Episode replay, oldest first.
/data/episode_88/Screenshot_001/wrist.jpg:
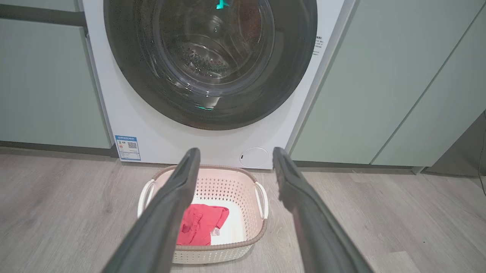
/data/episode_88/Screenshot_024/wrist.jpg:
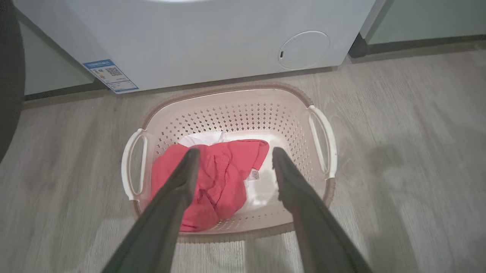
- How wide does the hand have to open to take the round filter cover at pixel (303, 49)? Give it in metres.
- Probably around 0.112 metres.
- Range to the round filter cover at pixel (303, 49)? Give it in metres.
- It's 0.404 metres away.
